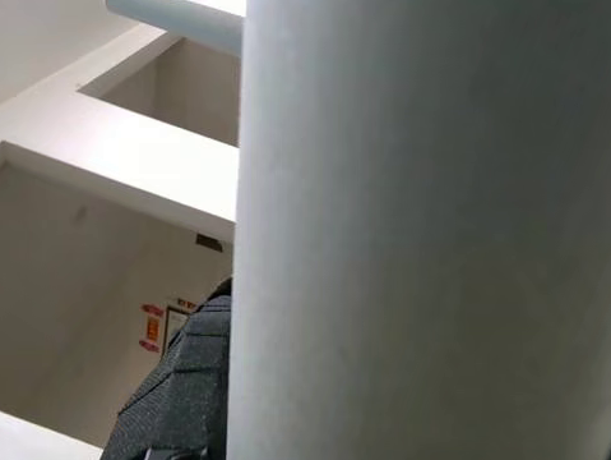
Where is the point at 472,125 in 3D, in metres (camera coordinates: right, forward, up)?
(0.015, 0.047, 0.009)

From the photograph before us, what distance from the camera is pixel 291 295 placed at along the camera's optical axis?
0.185 feet

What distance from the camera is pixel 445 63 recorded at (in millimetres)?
46

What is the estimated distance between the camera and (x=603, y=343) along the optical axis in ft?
0.176

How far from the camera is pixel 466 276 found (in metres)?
0.050

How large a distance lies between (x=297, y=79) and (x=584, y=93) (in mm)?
27

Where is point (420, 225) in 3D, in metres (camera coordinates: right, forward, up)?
(0.011, 0.049, 0.000)

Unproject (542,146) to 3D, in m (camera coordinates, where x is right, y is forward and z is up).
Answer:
(0.022, 0.048, 0.008)

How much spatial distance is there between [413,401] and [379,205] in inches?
0.84

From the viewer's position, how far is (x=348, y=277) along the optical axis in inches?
2.05

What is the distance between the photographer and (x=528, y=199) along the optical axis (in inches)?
1.91

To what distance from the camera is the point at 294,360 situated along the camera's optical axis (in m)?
0.057

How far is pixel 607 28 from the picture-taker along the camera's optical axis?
4.6cm

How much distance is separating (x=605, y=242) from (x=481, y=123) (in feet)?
0.056

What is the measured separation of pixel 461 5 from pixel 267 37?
0.019 meters

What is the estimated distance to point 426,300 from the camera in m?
0.051

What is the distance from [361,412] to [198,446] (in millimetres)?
20
